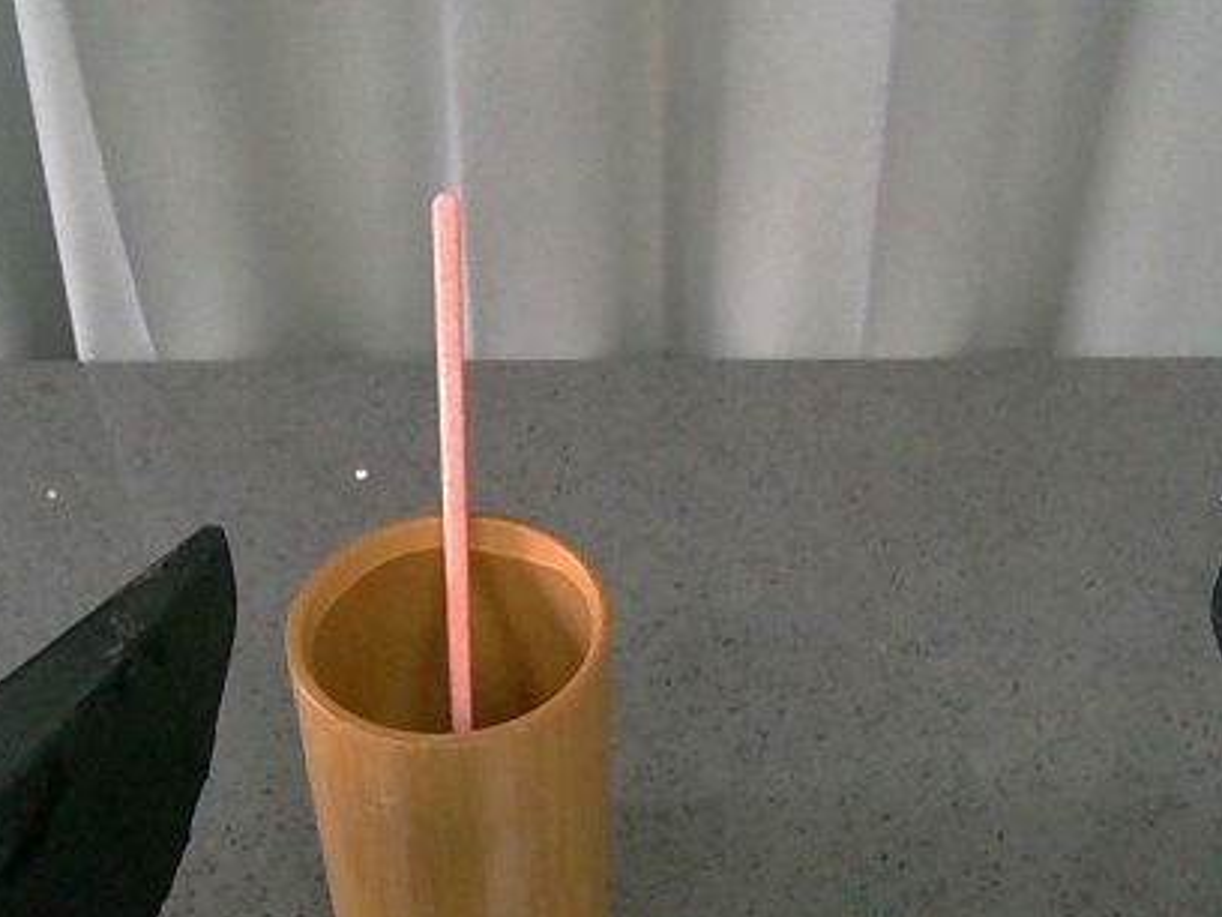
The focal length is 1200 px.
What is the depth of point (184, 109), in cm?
56.9
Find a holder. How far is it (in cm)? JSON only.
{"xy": [456, 789], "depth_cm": 27.2}
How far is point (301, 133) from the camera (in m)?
0.604
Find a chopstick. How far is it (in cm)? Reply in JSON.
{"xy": [447, 462], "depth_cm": 32.4}
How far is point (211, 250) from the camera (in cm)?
61.2
